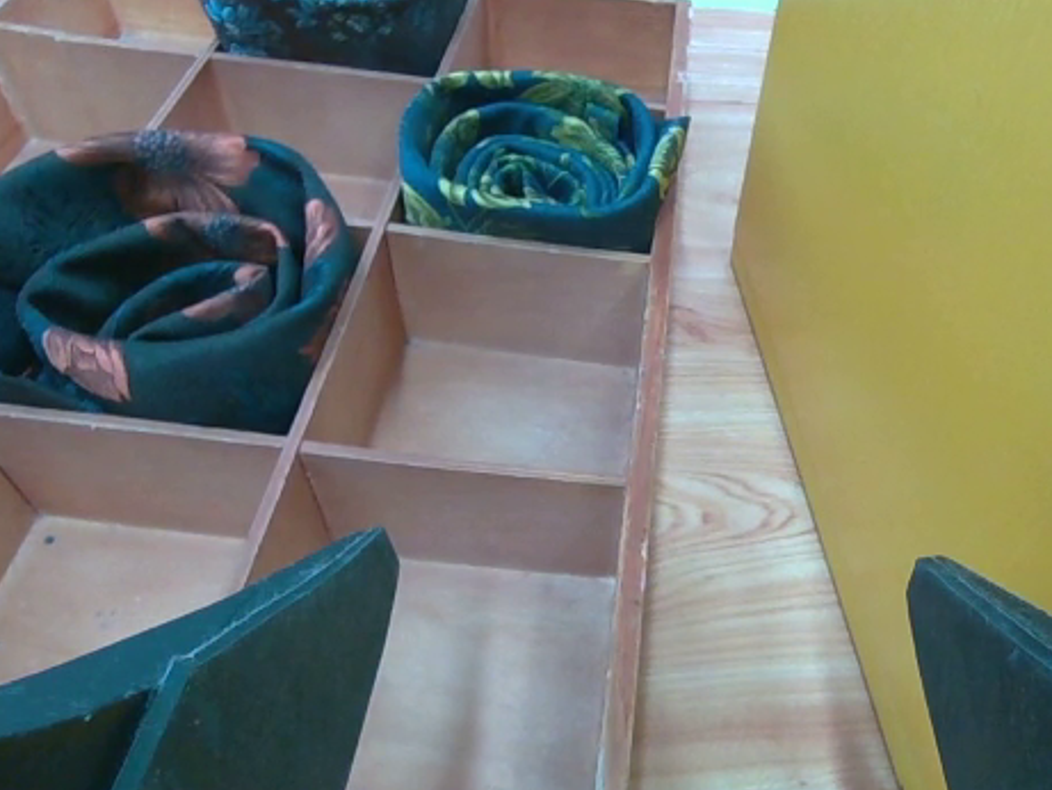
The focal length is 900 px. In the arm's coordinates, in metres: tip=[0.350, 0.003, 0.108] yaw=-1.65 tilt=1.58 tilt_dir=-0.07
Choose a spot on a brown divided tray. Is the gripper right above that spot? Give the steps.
Brown divided tray: pixel (482, 412)
Spot straight below the gripper: (635, 696)
Error right in the picture ~ -0.052 m
Error up in the picture ~ 0.113 m
Picture right, in the arm's axes = (cos(yaw), sin(yaw)) = (cos(-1.65), sin(-1.65)) = (-0.079, -0.997)
Picture up, in the arm's axes = (-sin(yaw), cos(yaw)) = (0.997, -0.079)
Move = error right * picture right + error up * picture up = -0.052 * (-0.079, -0.997) + 0.113 * (0.997, -0.079) = (0.117, 0.043) m
Target = tip + move = (0.350, 0.003) + (0.117, 0.043) = (0.467, 0.046) m
Length of the move = sqrt(0.117**2 + 0.043**2) = 0.125 m
Lined up (within 0.02 m)? 0.125 >= 0.02, so no
